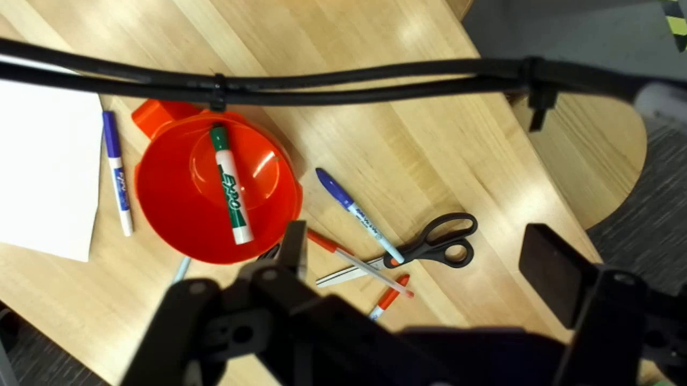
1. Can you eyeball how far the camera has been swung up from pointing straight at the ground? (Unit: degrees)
21°
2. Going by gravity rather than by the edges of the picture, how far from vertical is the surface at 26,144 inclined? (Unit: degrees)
88°
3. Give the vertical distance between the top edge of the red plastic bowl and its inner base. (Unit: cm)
7.3cm
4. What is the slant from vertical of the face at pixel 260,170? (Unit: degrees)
87°
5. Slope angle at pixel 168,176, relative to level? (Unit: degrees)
77°
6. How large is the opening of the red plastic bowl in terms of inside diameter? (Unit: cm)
13.0cm
